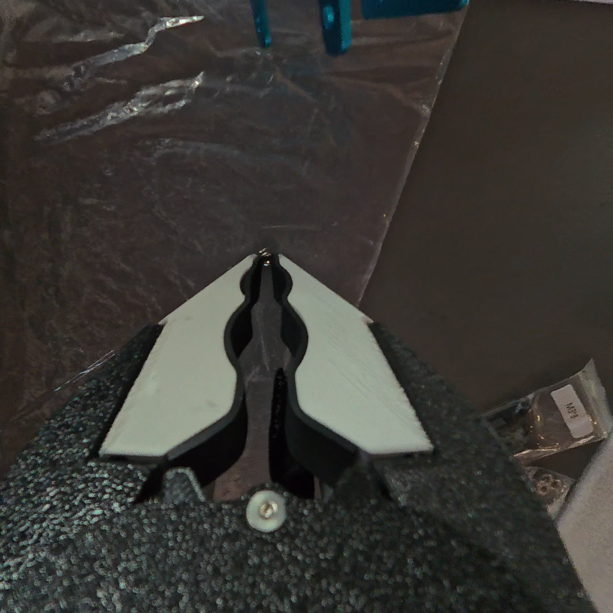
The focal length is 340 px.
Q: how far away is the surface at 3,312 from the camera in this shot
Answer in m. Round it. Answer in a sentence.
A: In this image, the depth of the surface at 3,312 is roughly 0.15 meters.
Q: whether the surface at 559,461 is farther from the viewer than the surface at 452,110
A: Yes
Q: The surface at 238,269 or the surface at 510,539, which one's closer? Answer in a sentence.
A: Out of the surface at 510,539 and the surface at 238,269, closest to the camera is the surface at 510,539.
